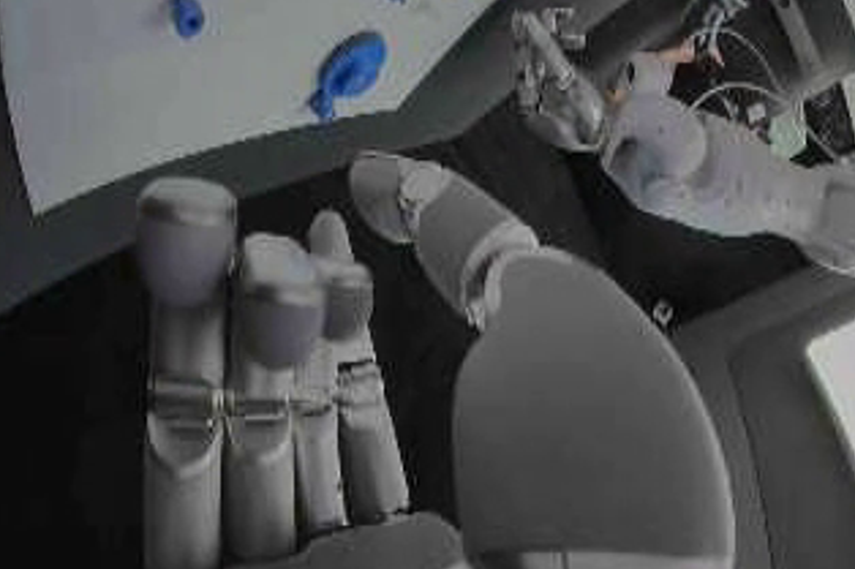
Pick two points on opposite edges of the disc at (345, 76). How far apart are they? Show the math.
True size ≈ 7.4 cm
Edges: (311, 110), (383, 39)
Apparent size = √((383 - 311)² + (110 - 39)²) = 101 px
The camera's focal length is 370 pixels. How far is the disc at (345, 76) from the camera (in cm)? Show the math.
Depth = focal length × true size / apparent size = 370 × 7.4 / 101 = 27.1 cm
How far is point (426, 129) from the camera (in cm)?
61.5
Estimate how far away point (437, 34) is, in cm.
31.2
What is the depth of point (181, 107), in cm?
18.7
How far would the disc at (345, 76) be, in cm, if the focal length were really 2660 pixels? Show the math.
Depth = focal length × true size / apparent size = 2660 × 7.4 / 101 = 194.9 cm
